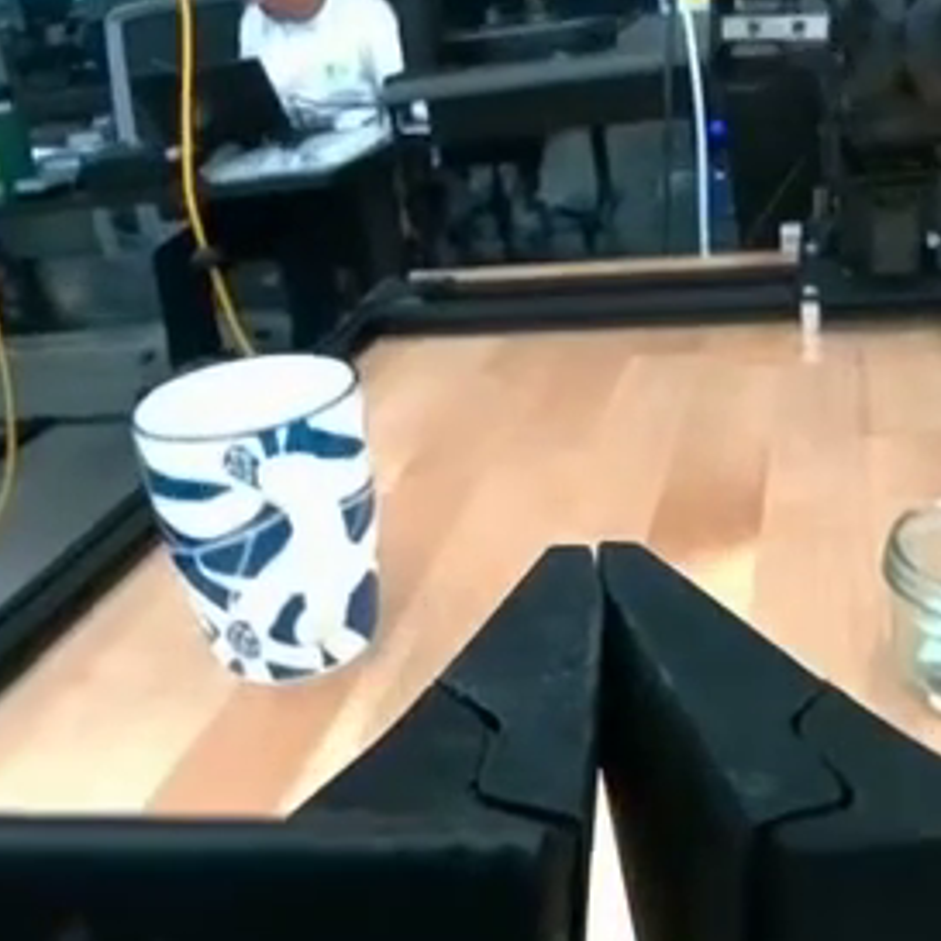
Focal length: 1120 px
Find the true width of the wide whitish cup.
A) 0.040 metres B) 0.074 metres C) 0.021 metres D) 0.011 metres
B

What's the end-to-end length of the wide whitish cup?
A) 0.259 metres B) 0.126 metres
B

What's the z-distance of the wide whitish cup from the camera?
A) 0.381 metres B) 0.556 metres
A

